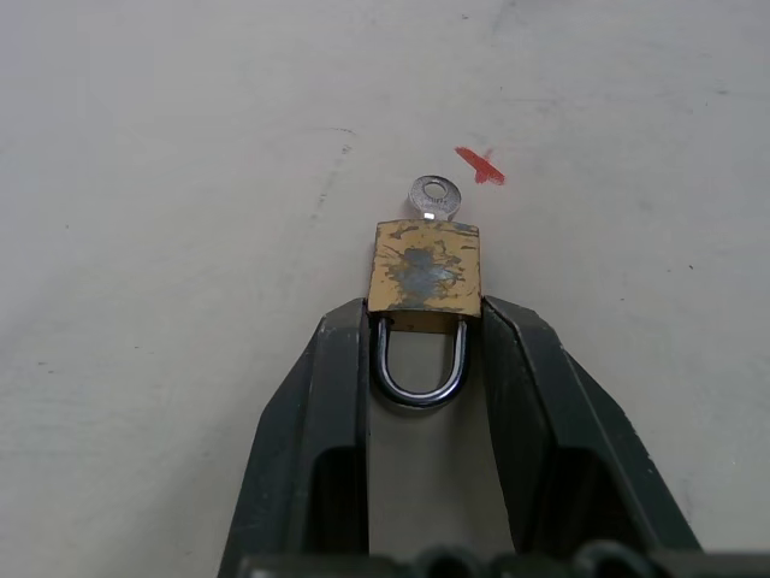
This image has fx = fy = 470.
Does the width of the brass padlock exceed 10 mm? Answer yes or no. Yes.
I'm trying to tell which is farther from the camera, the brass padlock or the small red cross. The small red cross is the more distant one.
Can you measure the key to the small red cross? That's roughly 18 mm.
